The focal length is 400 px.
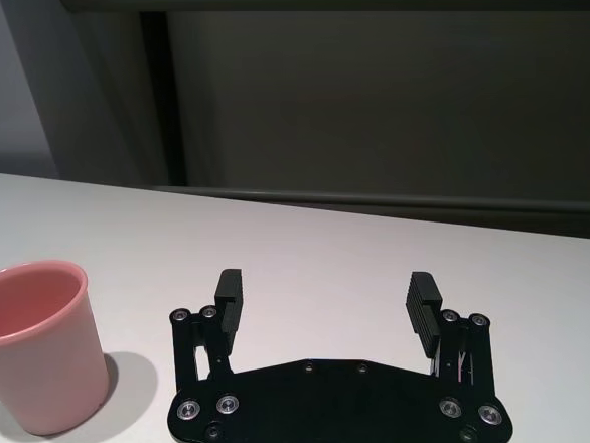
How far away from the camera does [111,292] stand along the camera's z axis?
1.115 feet

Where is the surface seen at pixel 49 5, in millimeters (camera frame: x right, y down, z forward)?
(-367, -323, 603)

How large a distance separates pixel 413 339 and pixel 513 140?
752mm

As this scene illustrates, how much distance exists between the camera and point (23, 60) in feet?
1.816

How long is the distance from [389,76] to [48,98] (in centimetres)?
62.6

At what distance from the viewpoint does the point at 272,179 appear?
0.986m

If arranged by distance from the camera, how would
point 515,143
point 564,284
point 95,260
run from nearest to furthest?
1. point 564,284
2. point 95,260
3. point 515,143

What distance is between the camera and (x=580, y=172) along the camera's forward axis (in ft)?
2.904

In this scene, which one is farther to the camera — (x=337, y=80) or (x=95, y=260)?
(x=337, y=80)

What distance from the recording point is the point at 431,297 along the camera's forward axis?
0.499ft

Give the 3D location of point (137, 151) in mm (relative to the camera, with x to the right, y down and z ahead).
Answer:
(-345, -153, 874)

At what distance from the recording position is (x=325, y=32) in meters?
0.812

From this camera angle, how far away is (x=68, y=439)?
8.79 inches

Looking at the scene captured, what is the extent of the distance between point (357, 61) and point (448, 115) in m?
0.228

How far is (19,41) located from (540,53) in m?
0.897

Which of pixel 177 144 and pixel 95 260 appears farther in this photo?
pixel 177 144

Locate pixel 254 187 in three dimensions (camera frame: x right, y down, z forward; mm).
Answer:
(-102, -84, 1003)

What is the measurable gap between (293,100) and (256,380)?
835 millimetres

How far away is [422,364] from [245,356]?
0.402 ft

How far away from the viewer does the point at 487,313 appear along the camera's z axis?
31.1 cm

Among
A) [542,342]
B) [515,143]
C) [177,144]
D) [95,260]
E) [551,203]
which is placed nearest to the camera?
[542,342]

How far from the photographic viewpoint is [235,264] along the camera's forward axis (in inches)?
14.81
